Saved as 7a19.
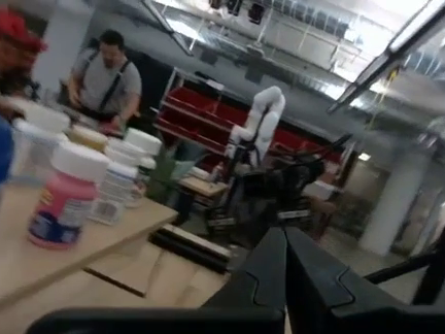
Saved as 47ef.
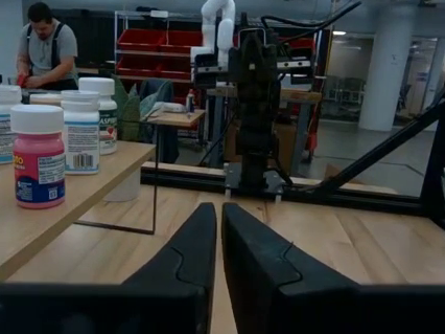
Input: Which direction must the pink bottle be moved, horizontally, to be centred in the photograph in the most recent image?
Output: Right.
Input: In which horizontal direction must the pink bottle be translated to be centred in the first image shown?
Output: Right.
